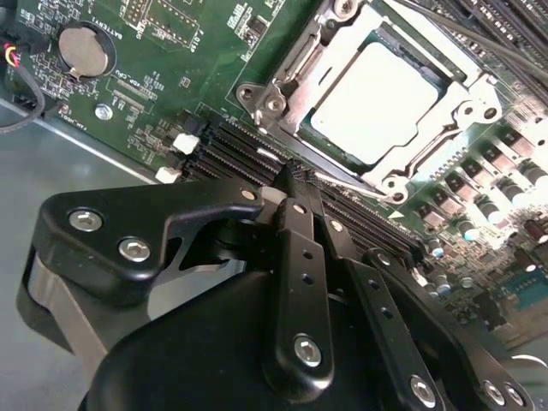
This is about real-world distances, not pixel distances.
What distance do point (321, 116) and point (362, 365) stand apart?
0.105 meters

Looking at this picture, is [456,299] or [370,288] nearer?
[370,288]

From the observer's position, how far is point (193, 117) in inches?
5.67

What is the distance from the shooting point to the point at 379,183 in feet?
0.553

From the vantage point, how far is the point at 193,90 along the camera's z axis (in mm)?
153

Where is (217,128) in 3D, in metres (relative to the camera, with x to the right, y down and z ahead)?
(-0.025, -0.034, 0.154)

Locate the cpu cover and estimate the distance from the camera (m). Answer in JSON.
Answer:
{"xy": [467, 116], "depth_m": 0.146}

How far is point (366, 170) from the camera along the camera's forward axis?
166mm

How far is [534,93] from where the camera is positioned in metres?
0.144

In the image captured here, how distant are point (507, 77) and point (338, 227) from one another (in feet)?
0.323

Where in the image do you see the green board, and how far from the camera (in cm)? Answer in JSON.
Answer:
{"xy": [170, 51], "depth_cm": 14.4}

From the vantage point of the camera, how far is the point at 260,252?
111mm

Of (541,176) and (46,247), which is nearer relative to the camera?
(46,247)

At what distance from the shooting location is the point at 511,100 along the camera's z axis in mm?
147

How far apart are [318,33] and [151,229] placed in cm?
10.0

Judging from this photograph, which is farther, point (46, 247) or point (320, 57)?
point (320, 57)

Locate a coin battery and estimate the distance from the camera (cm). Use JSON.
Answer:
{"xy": [86, 50], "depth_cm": 14.0}

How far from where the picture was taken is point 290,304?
72 millimetres

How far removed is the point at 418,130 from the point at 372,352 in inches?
4.33

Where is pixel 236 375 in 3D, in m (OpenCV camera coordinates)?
(-0.006, 0.030, 0.060)
